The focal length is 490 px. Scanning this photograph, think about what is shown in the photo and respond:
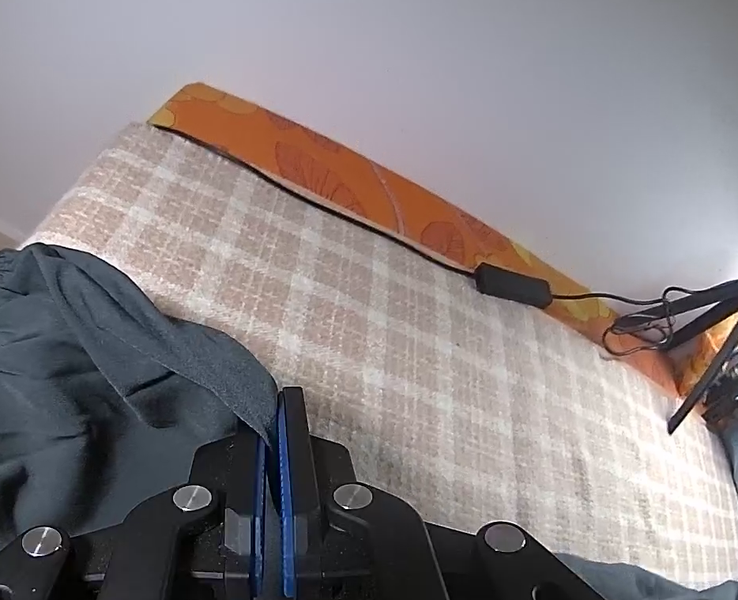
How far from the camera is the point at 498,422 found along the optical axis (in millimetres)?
271

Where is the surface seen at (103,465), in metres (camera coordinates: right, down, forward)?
(-0.086, 0.057, 0.138)

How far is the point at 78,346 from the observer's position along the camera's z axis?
15.6 centimetres

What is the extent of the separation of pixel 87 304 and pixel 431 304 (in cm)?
20.0

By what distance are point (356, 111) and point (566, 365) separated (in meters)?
0.24

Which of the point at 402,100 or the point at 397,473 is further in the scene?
the point at 402,100

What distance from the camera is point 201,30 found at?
0.983ft

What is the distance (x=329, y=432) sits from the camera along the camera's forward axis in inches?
8.37

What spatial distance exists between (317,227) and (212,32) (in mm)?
168

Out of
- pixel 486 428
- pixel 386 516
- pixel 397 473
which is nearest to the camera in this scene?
pixel 386 516

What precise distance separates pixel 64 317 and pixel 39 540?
123mm

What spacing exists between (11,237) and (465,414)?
1.733 ft

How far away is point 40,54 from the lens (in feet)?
1.00

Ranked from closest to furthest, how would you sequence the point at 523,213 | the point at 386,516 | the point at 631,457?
the point at 386,516 → the point at 631,457 → the point at 523,213

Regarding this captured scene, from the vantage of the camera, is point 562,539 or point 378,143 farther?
point 378,143

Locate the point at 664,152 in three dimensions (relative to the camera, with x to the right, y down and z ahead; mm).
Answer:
(245, -111, 328)

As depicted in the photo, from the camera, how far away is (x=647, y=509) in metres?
0.31

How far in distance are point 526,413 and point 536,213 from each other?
0.579 feet

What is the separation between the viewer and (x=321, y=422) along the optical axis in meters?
0.21

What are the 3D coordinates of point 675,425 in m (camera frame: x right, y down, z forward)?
(0.306, 0.123, 0.397)

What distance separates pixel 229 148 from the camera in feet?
0.97

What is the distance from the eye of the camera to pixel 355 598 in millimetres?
68

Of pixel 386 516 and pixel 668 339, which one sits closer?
pixel 386 516
